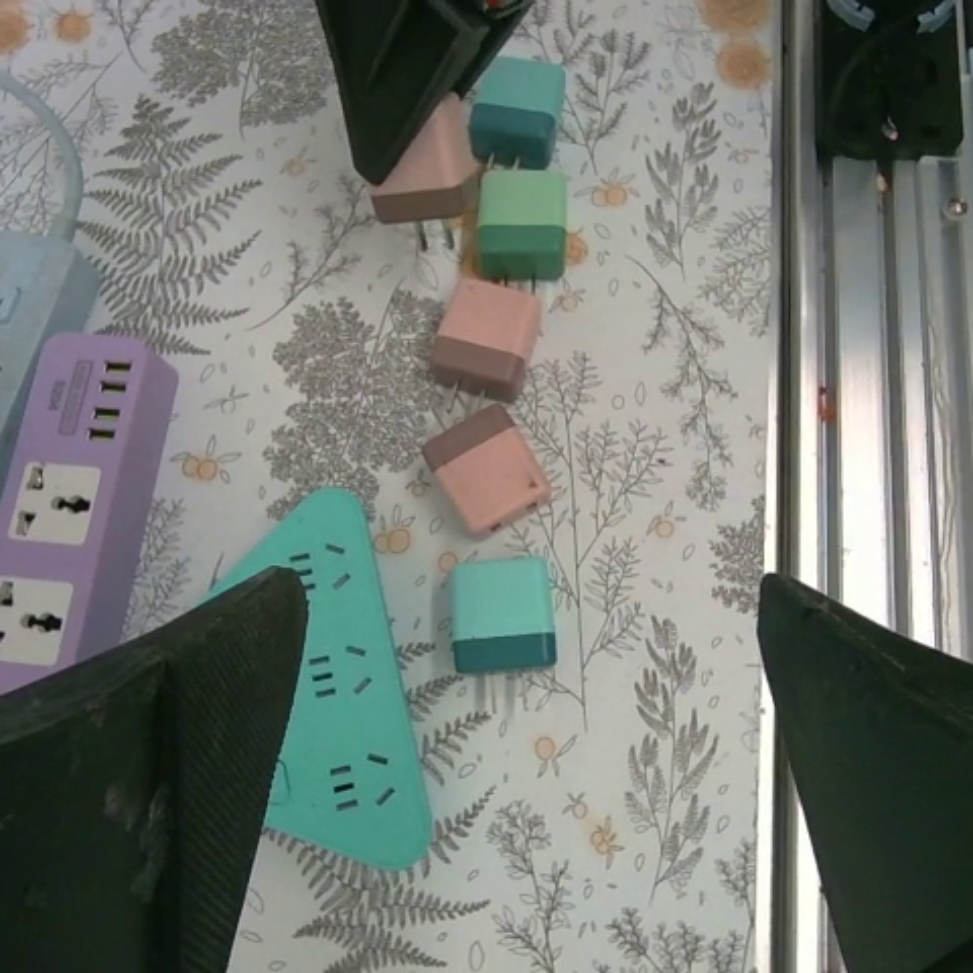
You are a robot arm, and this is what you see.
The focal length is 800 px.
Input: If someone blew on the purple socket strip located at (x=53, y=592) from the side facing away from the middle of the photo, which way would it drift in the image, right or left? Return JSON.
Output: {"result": "right"}
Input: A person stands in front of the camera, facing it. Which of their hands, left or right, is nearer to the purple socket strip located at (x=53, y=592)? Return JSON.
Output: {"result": "right"}
